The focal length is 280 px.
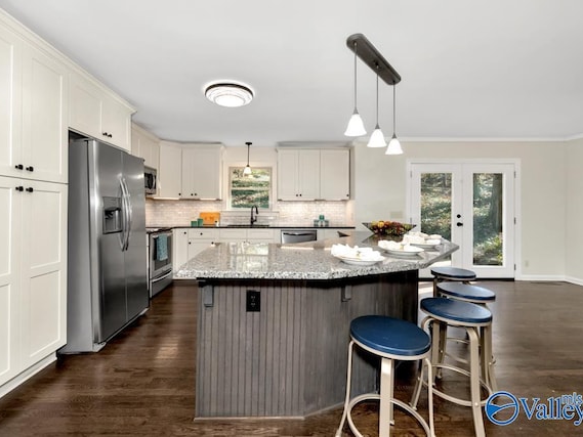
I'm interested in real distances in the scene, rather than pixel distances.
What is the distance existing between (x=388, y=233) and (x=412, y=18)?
1.85 metres

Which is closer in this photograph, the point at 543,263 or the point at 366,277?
the point at 366,277

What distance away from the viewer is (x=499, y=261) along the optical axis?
4.74 meters

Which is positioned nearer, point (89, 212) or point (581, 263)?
point (89, 212)

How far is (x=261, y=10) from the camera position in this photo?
166cm

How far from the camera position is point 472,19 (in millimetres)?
1768

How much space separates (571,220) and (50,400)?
264 inches

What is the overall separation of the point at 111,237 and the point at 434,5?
287 cm

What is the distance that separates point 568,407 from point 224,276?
225cm

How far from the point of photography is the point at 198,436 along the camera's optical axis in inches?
57.3

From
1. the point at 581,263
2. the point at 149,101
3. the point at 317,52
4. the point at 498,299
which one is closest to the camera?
the point at 317,52

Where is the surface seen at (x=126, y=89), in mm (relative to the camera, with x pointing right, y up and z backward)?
(-1612, 1259, -2685)

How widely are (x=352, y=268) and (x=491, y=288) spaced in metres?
4.04

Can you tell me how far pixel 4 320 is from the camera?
5.48 ft

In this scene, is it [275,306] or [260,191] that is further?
[260,191]

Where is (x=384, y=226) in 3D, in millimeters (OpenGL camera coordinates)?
(957, -85, -2906)

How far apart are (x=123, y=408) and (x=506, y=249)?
18.2ft

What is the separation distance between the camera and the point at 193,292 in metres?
4.05

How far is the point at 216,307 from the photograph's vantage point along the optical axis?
1.55 metres

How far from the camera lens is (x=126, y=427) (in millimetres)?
1512

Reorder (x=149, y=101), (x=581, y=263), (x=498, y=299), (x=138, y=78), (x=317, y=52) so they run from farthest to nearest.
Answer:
(x=581, y=263), (x=498, y=299), (x=149, y=101), (x=138, y=78), (x=317, y=52)

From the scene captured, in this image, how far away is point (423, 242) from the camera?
2.21 m

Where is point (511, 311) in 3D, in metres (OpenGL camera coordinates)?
(2.57, -1.09, -3.33)
